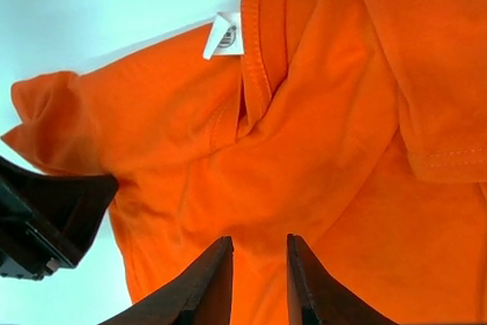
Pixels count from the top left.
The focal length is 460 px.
Q: Checking: how far is the cloth from my camera right now? Give it in centimeters. Just the number.
A: 25.9
Q: Edge to edge, how wide is the small white tag @ 224,37? Give it in centimeters. Just the number.
A: 2.0
